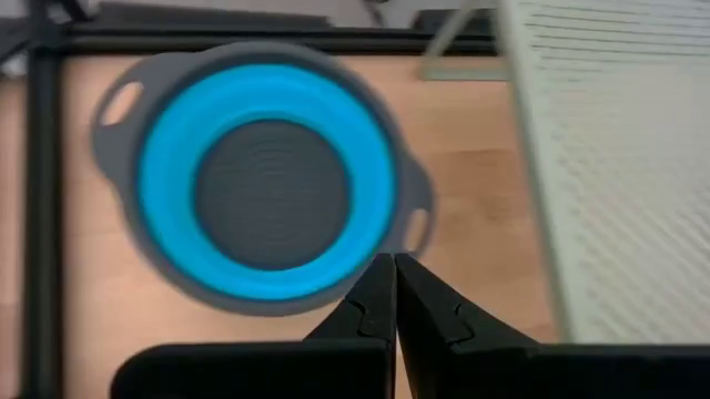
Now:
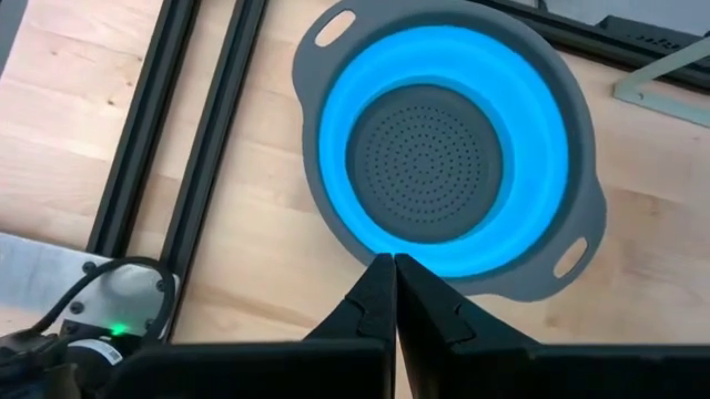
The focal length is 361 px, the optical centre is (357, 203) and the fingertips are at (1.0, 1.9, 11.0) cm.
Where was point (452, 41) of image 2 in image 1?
[245, 80]
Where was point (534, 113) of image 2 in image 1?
[345, 116]
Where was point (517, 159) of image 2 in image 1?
[351, 158]
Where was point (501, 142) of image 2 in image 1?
[335, 148]
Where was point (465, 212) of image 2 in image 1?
[331, 220]
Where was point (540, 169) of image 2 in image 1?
[370, 161]
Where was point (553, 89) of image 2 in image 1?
[348, 90]
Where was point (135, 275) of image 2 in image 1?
out of view
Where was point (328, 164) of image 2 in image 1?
[169, 231]
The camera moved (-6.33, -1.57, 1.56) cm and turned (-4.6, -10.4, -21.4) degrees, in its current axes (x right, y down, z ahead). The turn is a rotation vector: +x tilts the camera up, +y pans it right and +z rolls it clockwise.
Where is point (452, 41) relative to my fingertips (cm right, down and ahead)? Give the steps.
In image 1: (245, 80)
Lens distortion: small
With the camera's turn undone = (245, 80) rotated by (4.6, 10.4, 21.4) degrees = (367, 30)
Shift in x = 367 − 452 = -85 px
Pixels from centre = 367 − 357 = 10 px
Depth = (focal length × move right − pixels from centre × move ahead) / shift = (361 × (-6.33) − 10 × 1.56) / (-85) = (-2285.13 − 15.6) / (-85) = -2300.73 / (-85) = 27.1 cm
Right of the camera = (x − centre x) × depth / focal length = (452 − 357) × 27.1 / 361 = 7.1 cm
Down from the camera = (y − centre y) × depth / focal length = (41 − 203) × 27.1 / 361 = -12.2 cm
From the fingertips = (right, down, depth) − fingertips = (7.1, -12.2, 27.1) − (1.0, 1.9, 11.0) = (6.1, -14.1, 16.1) cm
Is that point where the fingertips would close? no
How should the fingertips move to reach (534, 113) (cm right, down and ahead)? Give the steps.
In image 1: (345, 116)
Lens distortion: small
With the camera's turn undone = (345, 116) rotated by (4.6, 10.4, 21.4) degrees = (450, 97)
Shift in x = 450 − 534 = -84 px
Pixels from centre = 450 − 357 = 93 px
Depth = (focal length × move right − pixels from centre × move ahead) / shift = (361 × (-6.33) − 93 × 1.56) / (-84) = (-2285.13 − 145.08) / (-84) = -2430.21 / (-84) = 28.9 cm
Right of the camera = (x − centre x) × depth / focal length = (534 − 357) × 28.9 / 361 = 14.2 cm
Down from the camera = (y − centre y) × depth / focal length = (113 − 203) × 28.9 / 361 = -7.2 cm
From the fingertips = (right, down, depth) − fingertips = (14.2, -7.2, 28.9) − (1.0, 1.9, 11.0) = (13.2, -9.1, 17.9) cm
Is that point where the fingertips would close? no
